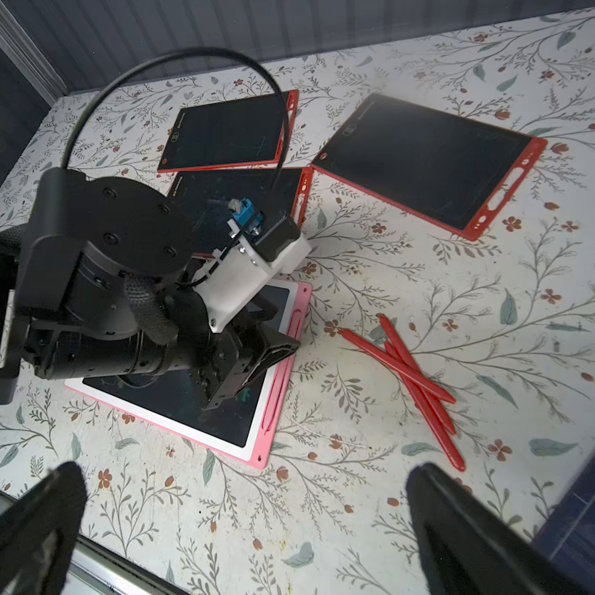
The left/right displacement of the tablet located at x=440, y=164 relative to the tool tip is 0.219 meters to the right.
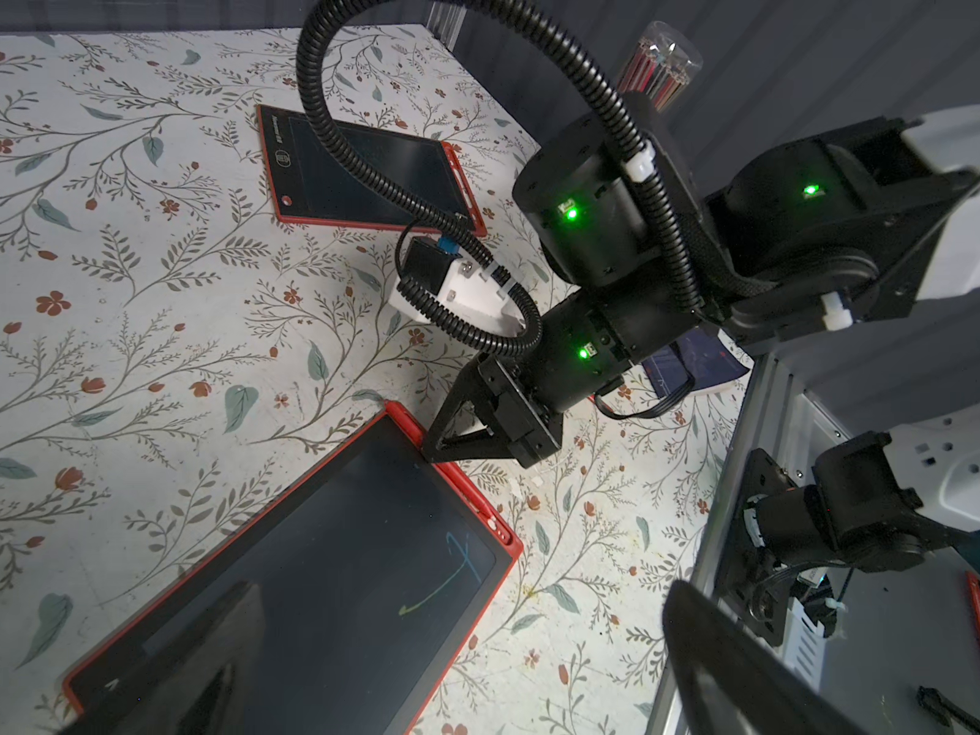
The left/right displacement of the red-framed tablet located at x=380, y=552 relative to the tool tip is 0.051 meters to the left.
